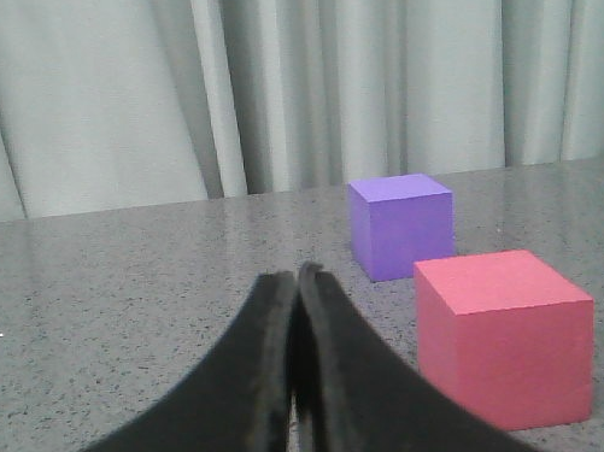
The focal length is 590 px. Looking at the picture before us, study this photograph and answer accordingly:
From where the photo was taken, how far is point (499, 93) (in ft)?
2.211

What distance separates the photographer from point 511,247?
47.0 cm

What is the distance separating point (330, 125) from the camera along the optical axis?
2.282ft

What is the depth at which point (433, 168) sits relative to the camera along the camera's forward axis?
2.318 feet

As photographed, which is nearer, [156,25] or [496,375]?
[496,375]

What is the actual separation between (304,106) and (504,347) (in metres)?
0.471

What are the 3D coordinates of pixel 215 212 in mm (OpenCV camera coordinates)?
(-91, -14, 617)

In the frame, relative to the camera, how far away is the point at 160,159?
652 mm

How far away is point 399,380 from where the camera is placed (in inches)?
2.98

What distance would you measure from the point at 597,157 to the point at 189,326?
564 millimetres

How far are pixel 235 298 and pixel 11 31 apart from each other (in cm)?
39.6

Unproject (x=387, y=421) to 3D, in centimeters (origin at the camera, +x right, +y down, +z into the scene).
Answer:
(0.9, 2.1, 6.6)

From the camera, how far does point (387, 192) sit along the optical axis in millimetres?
425

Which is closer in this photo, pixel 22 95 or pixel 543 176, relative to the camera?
pixel 22 95

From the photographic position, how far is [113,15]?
1.951ft

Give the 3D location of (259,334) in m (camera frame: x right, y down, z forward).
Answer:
(-0.006, 0.016, 0.088)

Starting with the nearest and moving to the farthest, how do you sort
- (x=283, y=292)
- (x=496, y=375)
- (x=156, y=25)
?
(x=283, y=292) → (x=496, y=375) → (x=156, y=25)

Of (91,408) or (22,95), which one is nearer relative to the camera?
(91,408)

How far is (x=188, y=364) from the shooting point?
0.341 metres

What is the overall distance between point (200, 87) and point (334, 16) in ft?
0.557

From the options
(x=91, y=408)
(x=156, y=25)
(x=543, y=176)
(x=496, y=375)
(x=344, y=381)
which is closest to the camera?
(x=344, y=381)

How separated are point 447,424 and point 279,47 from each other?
605 mm

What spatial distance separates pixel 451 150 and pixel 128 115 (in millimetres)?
371
